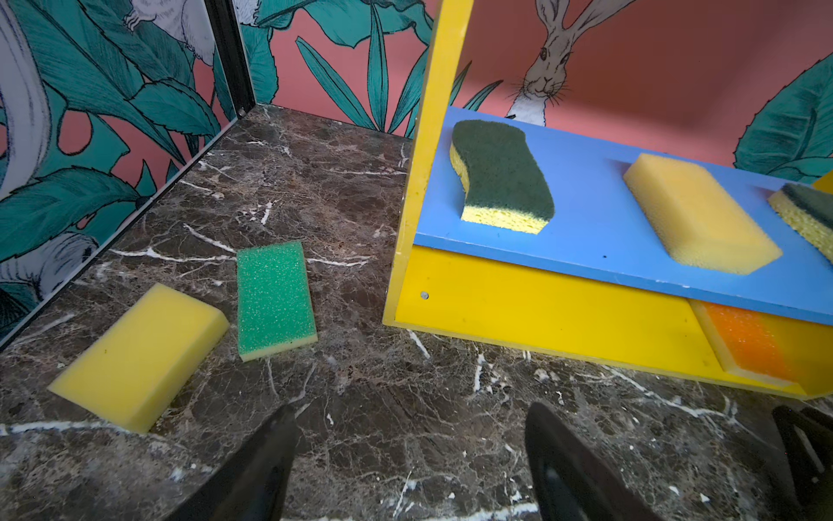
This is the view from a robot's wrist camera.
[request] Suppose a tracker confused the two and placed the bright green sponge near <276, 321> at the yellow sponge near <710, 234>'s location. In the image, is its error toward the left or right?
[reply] right
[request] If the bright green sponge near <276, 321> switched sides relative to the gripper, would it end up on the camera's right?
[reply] yes
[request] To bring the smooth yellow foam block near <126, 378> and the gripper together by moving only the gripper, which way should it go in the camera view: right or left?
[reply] left
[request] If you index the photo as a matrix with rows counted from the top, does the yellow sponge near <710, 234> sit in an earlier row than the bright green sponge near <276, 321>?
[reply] yes
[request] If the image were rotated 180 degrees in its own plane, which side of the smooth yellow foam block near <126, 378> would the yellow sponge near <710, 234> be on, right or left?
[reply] left
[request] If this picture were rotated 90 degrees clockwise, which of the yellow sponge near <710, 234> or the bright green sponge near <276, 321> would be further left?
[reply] the bright green sponge
